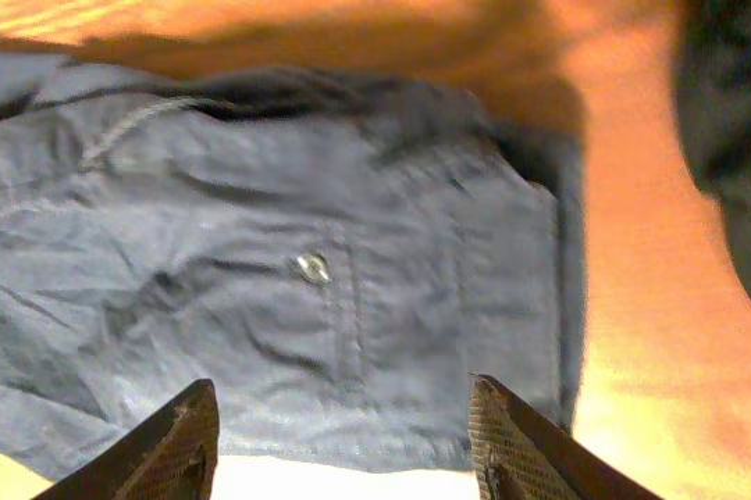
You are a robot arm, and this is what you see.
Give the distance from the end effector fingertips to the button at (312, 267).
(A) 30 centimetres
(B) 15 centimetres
(B)
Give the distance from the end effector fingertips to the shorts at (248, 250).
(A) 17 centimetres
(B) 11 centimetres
(A)
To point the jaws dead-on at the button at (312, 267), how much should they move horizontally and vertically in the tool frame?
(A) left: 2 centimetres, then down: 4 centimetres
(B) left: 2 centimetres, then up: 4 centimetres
(A)
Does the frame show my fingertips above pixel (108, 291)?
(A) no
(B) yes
(A)
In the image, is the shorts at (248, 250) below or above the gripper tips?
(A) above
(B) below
(A)
